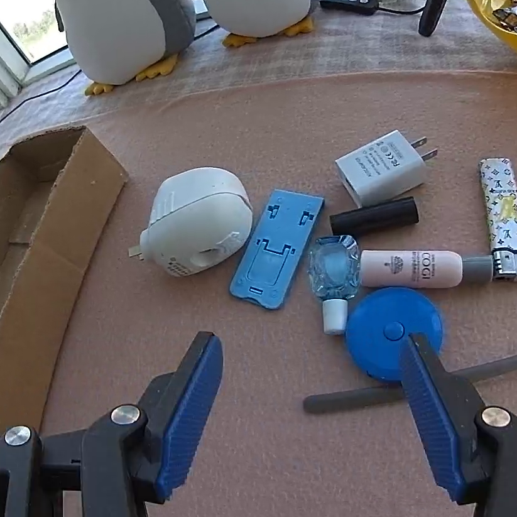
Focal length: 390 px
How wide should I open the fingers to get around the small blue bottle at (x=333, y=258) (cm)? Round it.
3 centimetres.
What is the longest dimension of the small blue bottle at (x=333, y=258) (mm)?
56 millimetres.
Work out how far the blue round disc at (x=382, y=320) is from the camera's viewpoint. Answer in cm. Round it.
19 centimetres.
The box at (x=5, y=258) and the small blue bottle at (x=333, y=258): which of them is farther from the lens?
The box.
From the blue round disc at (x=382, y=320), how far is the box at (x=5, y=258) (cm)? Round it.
38 centimetres.
